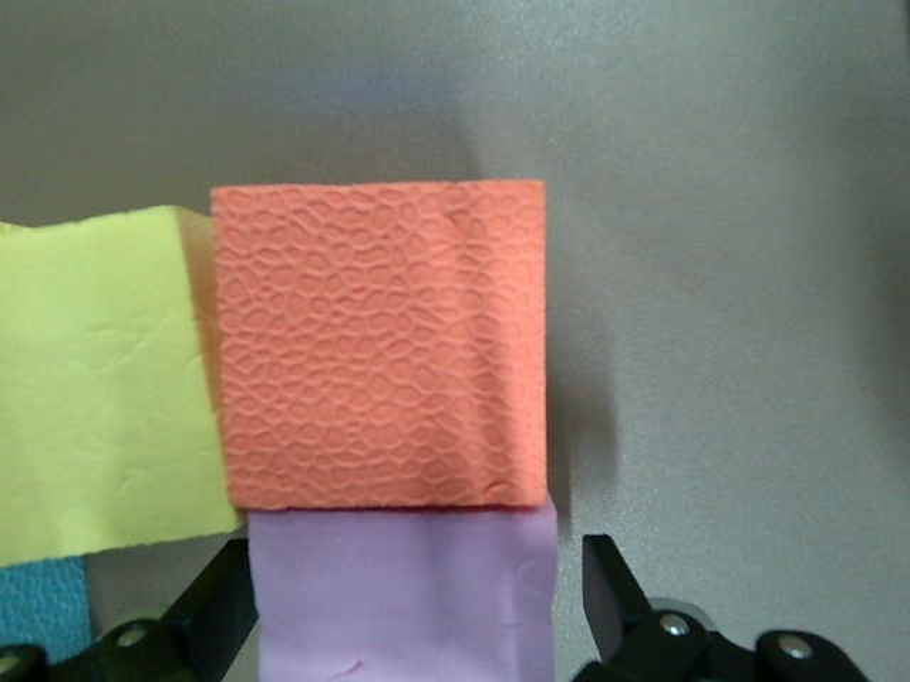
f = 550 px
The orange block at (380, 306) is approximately 59 mm in width.
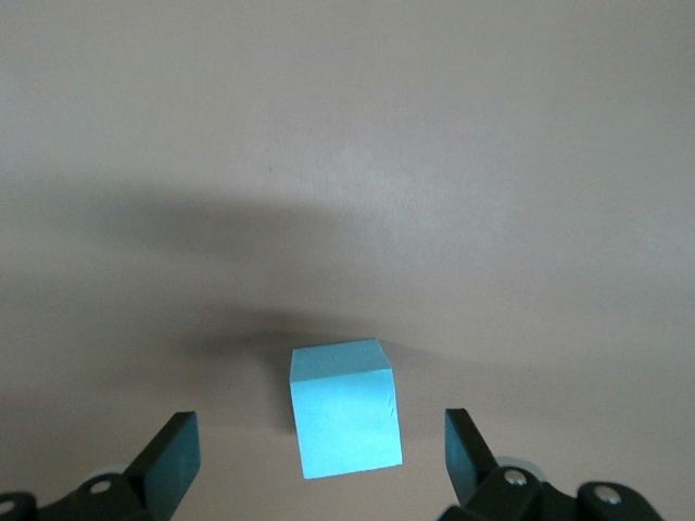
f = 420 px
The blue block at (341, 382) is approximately 57 mm in width.
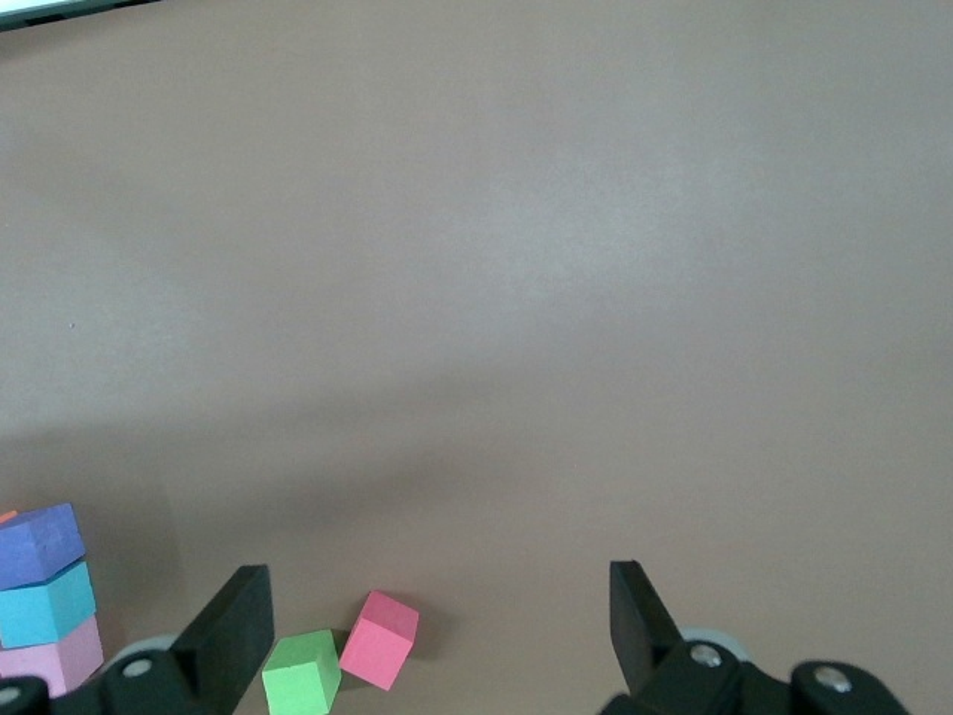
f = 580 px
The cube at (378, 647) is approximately 61 mm in width.
